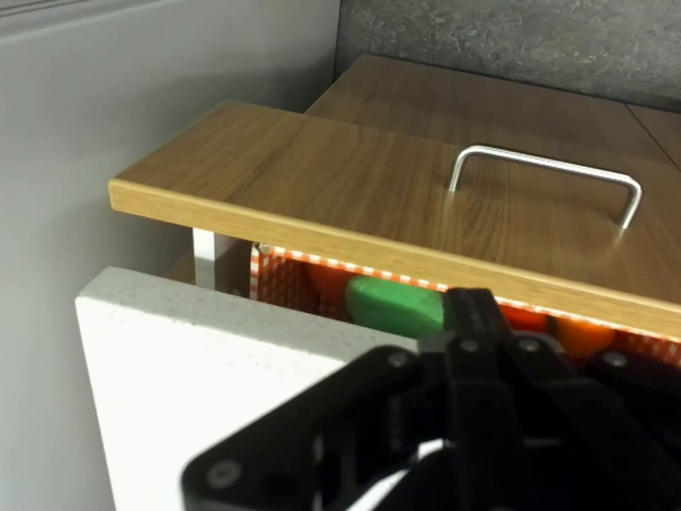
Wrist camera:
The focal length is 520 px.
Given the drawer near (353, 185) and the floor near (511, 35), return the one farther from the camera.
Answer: The floor
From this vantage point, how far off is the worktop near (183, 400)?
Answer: Approximately 29.9 cm
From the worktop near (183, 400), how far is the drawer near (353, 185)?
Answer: Approximately 15.5 cm
